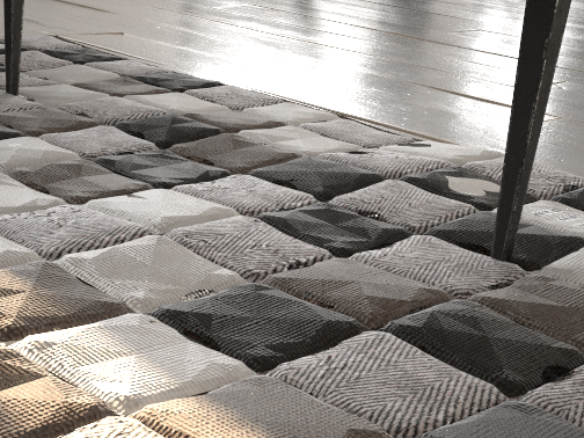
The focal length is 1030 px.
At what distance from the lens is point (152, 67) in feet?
4.88

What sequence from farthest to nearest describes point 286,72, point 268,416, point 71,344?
1. point 286,72
2. point 71,344
3. point 268,416

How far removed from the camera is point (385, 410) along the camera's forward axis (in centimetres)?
56

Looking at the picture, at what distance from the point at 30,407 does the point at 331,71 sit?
50.4 inches

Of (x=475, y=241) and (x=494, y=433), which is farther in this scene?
(x=475, y=241)

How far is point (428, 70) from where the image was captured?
184 cm

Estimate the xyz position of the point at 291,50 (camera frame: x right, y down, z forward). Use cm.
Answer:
(0, -31, 192)

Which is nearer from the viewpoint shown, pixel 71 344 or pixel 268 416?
pixel 268 416

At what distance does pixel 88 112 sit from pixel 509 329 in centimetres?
65

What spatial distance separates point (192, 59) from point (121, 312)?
110 centimetres

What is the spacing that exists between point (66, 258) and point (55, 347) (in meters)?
0.15

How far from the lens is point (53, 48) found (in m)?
1.58

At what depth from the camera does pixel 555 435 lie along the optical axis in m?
0.56

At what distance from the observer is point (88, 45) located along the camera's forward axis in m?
1.74

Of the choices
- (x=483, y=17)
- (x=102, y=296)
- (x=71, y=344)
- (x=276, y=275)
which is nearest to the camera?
(x=71, y=344)

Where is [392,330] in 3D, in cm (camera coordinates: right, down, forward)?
(6, 7, 66)

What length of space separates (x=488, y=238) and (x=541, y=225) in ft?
0.26

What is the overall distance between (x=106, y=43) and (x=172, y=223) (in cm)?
103

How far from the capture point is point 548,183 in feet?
3.47

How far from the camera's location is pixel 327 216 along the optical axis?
89 centimetres

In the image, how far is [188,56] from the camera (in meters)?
1.74

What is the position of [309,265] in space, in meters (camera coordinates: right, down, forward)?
(0.01, 0.04, 0.77)
